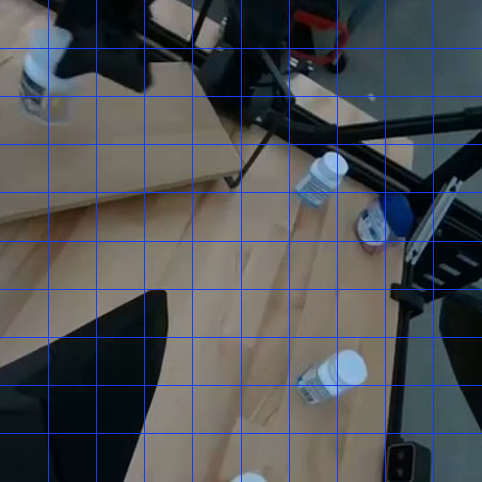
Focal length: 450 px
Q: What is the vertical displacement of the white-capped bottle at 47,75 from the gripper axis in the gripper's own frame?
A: 6cm up.
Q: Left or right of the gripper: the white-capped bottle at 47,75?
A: Left.
